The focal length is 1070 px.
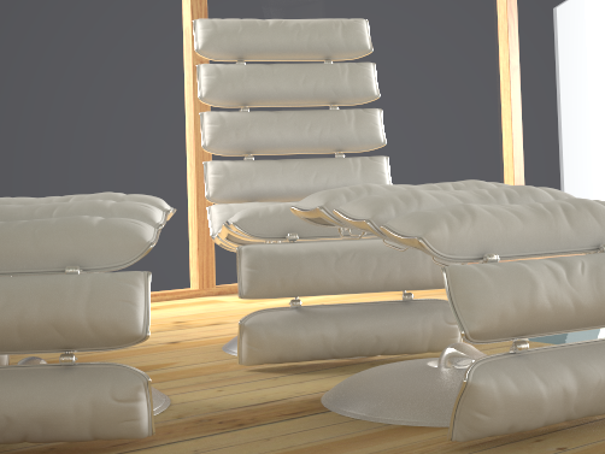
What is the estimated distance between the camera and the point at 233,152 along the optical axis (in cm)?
320

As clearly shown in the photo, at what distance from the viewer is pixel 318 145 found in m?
3.23

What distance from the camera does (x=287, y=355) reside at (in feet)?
8.41

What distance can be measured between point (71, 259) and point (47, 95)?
2154 millimetres

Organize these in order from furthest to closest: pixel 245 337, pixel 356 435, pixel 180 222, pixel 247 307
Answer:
1. pixel 180 222
2. pixel 247 307
3. pixel 245 337
4. pixel 356 435

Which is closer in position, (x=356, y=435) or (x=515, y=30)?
(x=356, y=435)

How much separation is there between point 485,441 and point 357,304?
84cm

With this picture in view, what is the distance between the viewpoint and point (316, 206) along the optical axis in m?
2.11

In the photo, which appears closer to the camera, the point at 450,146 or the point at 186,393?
the point at 186,393

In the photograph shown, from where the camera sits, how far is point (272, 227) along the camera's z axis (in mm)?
2606

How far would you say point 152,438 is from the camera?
193cm

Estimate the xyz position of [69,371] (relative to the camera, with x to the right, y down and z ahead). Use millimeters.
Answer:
(-398, 245, 1857)

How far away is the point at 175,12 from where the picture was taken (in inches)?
168

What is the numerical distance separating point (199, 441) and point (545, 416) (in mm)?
595

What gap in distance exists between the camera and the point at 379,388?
6.87 feet

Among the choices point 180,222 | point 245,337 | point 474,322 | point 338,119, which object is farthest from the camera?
point 180,222

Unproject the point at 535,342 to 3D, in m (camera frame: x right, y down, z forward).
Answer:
(0.62, 0.31, 2.86)

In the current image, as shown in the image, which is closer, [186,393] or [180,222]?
[186,393]

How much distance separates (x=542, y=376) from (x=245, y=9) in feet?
9.79

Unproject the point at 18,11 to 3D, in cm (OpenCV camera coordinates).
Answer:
(-104, -79, 388)

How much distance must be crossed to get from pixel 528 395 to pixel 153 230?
750 millimetres

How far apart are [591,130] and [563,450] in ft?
14.2

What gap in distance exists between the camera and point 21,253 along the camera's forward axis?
6.34 feet
